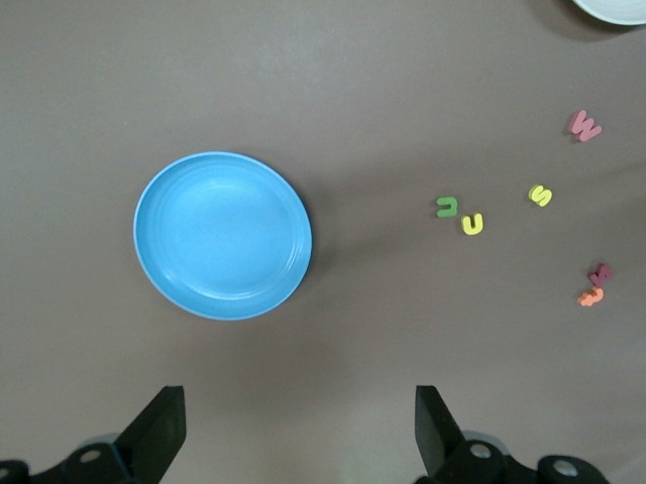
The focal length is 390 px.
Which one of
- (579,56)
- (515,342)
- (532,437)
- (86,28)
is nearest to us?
(86,28)

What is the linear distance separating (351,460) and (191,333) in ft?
0.999

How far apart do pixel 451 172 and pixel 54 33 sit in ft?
1.444

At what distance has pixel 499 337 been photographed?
1.712ft

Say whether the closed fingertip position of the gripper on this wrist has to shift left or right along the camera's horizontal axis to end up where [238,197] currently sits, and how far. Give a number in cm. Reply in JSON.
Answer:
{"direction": "left", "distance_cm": 8.9}

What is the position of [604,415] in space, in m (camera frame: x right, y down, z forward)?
(0.411, 0.251, 0.573)

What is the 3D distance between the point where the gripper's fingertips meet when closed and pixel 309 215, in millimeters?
310

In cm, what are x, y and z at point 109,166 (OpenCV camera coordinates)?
(-24.0, -8.8, 43.0)

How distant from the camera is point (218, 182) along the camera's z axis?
17.18 inches

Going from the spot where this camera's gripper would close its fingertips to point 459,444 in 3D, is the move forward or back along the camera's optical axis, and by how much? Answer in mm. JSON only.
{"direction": "back", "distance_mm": 53}

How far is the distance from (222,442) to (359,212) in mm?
382

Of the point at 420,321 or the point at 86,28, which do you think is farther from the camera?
the point at 420,321

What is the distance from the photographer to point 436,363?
1.740 ft

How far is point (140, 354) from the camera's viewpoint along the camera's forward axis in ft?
1.653

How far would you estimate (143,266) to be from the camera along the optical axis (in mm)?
438

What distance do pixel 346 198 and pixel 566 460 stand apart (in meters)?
0.375

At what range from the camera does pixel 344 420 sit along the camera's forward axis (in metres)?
0.552

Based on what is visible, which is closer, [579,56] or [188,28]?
[188,28]

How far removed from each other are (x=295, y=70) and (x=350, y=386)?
403mm

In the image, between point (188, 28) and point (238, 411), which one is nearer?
point (188, 28)

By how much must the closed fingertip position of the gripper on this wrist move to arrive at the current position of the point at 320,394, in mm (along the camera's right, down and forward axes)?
(3, 142, 372)

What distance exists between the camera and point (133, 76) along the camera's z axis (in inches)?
15.85

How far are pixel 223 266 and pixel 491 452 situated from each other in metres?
0.402

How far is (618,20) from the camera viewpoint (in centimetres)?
39.1

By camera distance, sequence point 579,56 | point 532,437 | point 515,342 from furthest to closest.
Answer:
point 532,437, point 515,342, point 579,56

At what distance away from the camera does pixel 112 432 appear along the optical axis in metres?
0.539

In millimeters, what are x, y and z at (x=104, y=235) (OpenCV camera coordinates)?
(-259, -13, 453)
